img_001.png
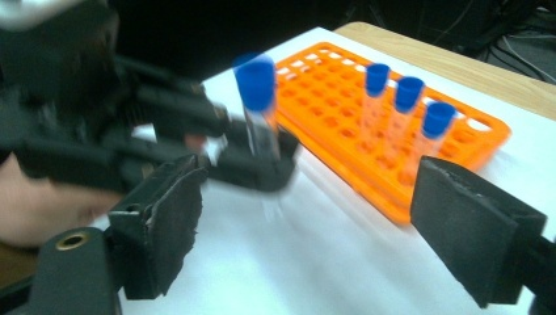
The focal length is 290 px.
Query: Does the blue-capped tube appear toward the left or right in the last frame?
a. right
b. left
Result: a. right
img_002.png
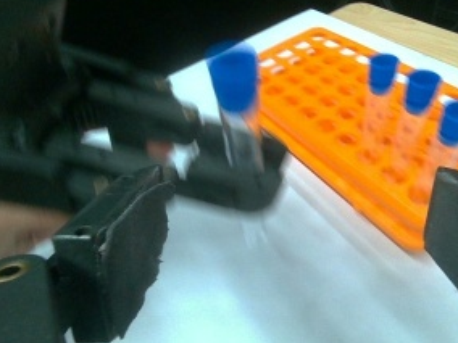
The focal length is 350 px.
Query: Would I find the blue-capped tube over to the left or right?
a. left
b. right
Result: b. right
